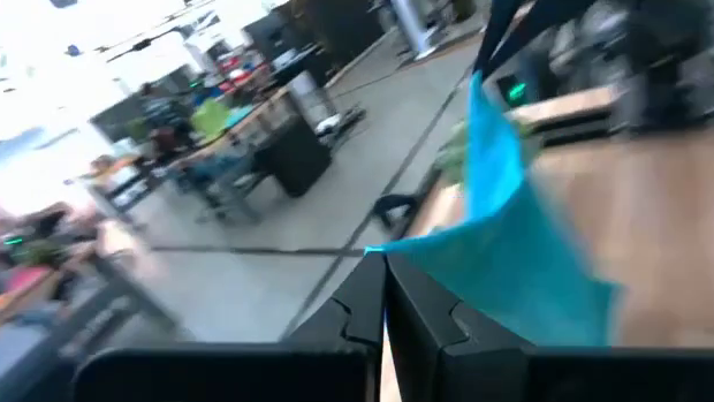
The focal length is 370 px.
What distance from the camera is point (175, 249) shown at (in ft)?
12.365

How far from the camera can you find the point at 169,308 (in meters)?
2.848

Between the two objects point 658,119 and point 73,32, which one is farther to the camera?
point 73,32

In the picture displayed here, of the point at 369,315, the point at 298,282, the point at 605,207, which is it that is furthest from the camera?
the point at 298,282

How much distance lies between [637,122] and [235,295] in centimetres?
246.5

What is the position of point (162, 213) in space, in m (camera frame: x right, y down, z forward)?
(-2.335, 0.153, 4.457)

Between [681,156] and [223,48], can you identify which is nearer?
[681,156]

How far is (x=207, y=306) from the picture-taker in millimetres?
2593

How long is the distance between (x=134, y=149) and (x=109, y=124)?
0.316m

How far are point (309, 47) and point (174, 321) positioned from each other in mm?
3186

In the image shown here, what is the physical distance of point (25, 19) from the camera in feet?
11.290

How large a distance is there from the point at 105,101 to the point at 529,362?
4.674 m

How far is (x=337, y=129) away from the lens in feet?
13.238

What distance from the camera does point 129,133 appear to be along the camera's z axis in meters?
3.894

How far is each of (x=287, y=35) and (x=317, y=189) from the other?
2.067m

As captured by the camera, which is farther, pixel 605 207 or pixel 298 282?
pixel 298 282

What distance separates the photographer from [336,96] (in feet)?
15.891

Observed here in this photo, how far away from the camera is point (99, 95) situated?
12.325 ft

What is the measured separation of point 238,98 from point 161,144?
2.868 ft

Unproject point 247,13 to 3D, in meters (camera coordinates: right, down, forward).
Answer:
(-1.297, -2.211, 4.390)

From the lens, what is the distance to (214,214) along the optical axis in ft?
13.177

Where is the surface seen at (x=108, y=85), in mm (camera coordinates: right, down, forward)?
(-2544, -1180, 3794)

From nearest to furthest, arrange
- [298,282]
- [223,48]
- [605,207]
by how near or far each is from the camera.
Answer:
1. [605,207]
2. [298,282]
3. [223,48]
